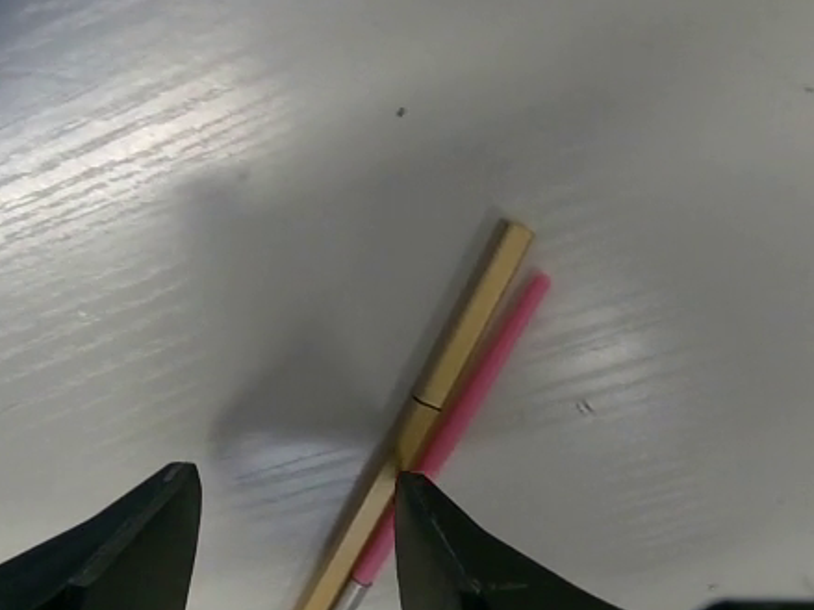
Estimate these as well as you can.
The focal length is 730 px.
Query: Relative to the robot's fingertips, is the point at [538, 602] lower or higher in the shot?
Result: lower
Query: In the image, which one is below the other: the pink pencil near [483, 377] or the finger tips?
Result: the finger tips
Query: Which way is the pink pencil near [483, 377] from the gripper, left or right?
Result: right
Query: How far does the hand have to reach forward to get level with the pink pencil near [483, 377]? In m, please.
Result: 0.020 meters
